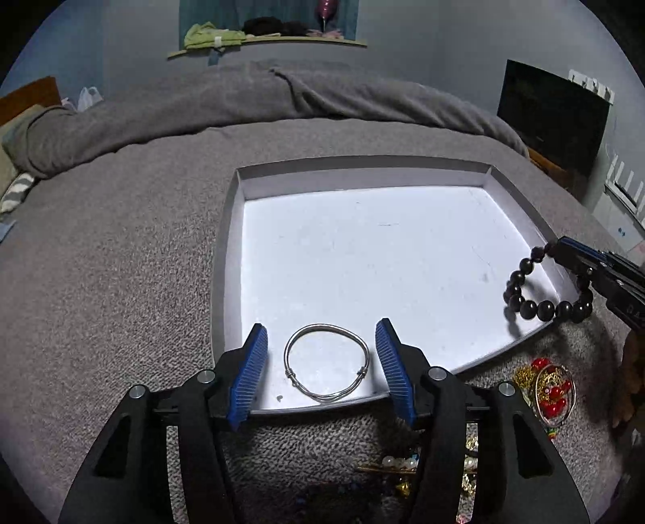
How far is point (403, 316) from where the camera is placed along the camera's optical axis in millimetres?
152

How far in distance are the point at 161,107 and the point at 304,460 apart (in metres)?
0.69

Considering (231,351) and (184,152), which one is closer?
(231,351)

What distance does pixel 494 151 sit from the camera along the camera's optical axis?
451mm

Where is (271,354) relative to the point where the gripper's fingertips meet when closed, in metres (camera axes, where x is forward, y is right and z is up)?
(0.002, -0.029, -0.015)

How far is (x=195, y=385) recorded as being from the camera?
0.224 feet

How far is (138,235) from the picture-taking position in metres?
0.20

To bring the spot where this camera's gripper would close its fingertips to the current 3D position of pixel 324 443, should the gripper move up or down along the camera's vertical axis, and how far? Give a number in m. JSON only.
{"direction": "down", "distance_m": 0.051}

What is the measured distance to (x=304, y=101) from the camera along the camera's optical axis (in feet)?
1.50

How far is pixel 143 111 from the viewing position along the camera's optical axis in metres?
0.40

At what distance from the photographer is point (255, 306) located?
15.3 cm

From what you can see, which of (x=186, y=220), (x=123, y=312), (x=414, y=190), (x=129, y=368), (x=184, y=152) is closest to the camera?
(x=129, y=368)

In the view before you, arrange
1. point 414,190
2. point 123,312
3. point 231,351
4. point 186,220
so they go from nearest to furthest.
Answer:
point 231,351
point 123,312
point 186,220
point 414,190

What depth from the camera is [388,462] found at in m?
0.09

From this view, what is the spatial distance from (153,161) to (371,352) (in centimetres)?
45.3

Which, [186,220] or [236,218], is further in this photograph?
[186,220]

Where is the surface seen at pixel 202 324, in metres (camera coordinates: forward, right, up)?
(0.145, -0.079, -0.038)

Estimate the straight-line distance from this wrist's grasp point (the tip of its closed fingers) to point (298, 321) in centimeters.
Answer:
2.3

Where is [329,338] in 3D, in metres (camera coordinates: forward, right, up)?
(0.142, 0.004, -0.042)

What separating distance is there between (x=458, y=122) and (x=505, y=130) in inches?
8.15

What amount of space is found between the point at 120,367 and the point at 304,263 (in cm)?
15.4

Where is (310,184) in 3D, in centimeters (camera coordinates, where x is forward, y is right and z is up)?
(22.8, -1.2, 7.8)

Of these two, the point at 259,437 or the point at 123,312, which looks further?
the point at 123,312

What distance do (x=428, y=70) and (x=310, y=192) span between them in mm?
2471

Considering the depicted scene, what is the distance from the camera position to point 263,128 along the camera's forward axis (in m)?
0.42

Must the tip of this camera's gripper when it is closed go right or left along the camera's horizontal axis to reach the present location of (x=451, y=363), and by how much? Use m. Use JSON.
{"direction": "right", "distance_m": 0.080}

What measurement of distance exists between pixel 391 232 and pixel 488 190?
175mm
